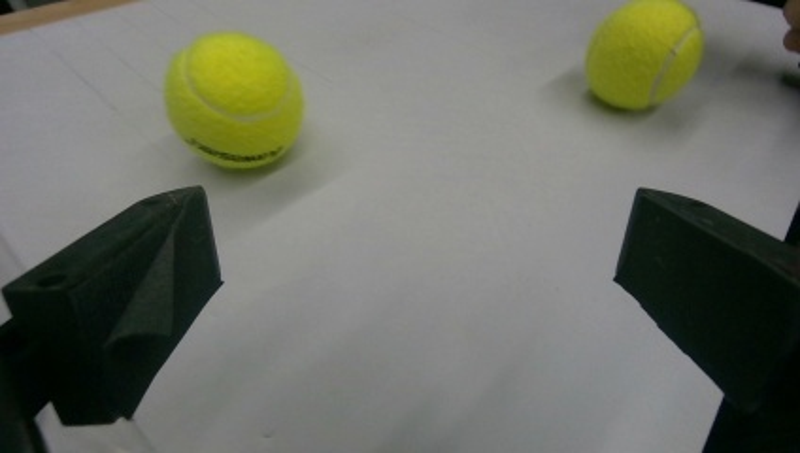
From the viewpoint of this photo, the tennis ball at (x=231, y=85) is nineteen centimetres away.
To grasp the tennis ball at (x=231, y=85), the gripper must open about six centimetres.
